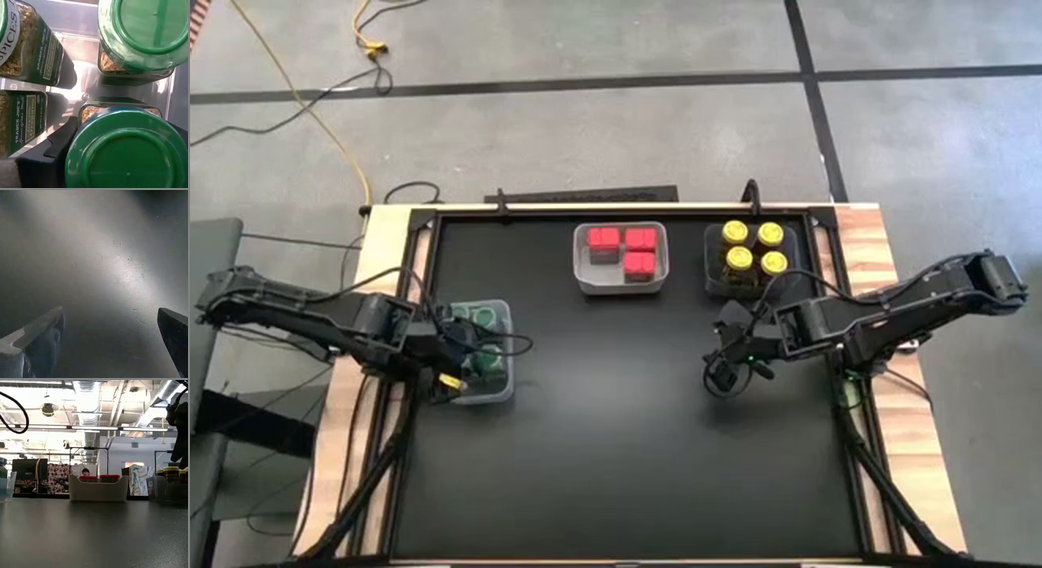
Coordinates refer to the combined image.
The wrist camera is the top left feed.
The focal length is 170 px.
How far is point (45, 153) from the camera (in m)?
0.061
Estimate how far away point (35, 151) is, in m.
0.063
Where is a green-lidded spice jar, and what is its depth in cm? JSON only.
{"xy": [128, 149], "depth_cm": 5.9}
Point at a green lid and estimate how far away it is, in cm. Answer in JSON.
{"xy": [87, 156], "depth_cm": 5.9}
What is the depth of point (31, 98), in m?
0.128
